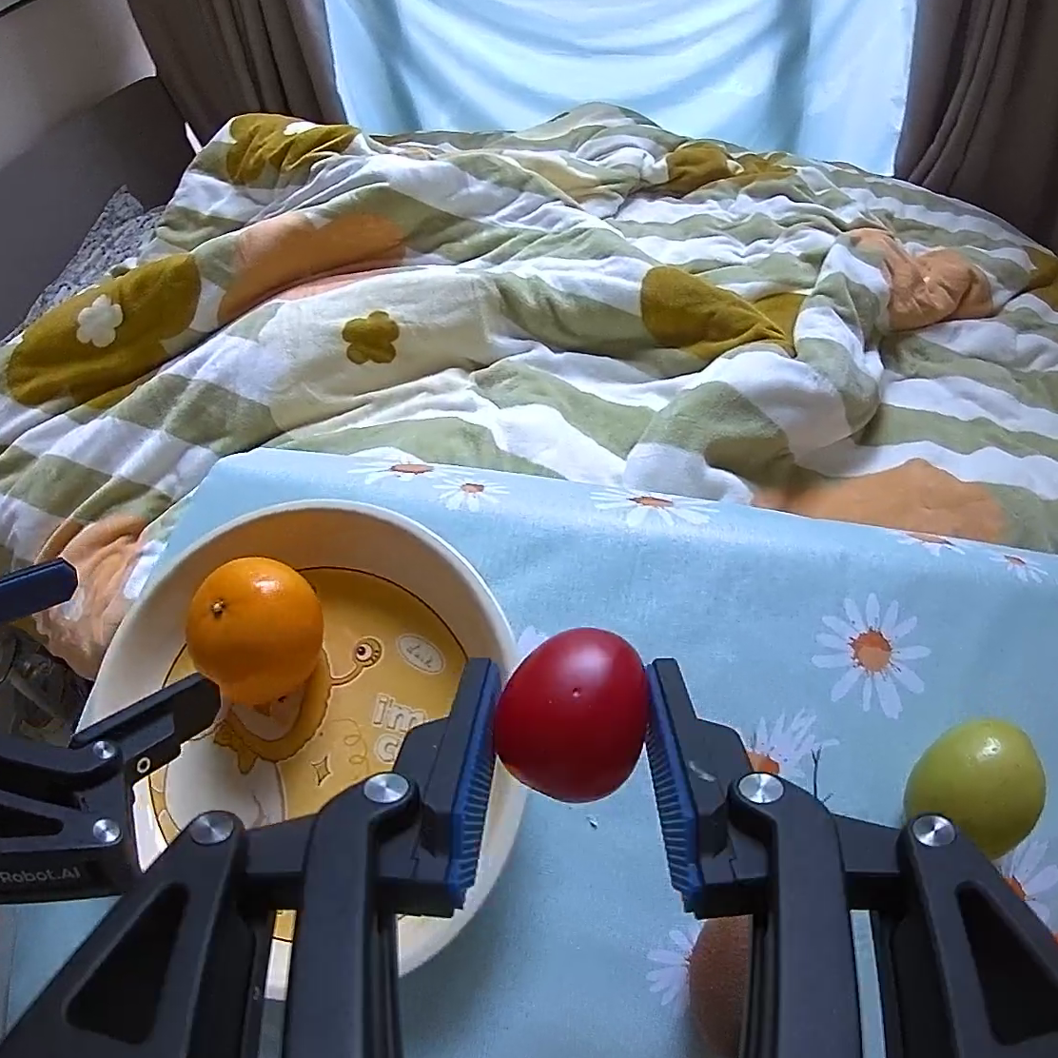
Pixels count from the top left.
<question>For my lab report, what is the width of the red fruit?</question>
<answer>28 millimeters</answer>
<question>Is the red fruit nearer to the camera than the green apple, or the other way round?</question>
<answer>the red fruit</answer>
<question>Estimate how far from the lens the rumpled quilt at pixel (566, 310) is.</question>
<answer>600 millimeters</answer>
